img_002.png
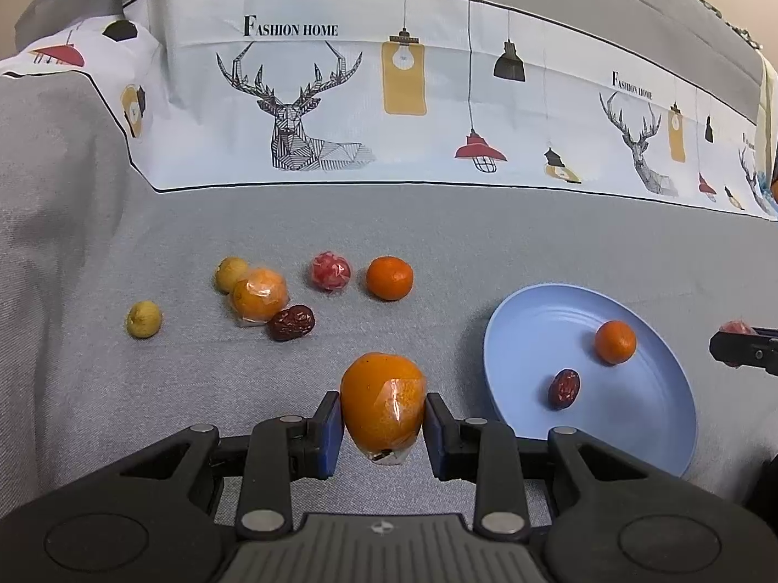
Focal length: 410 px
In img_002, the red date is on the right.
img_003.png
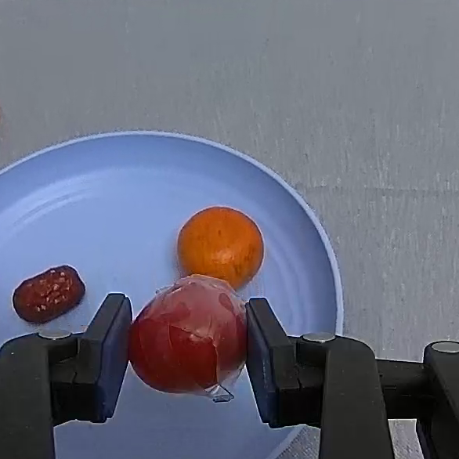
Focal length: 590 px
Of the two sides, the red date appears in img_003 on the left.
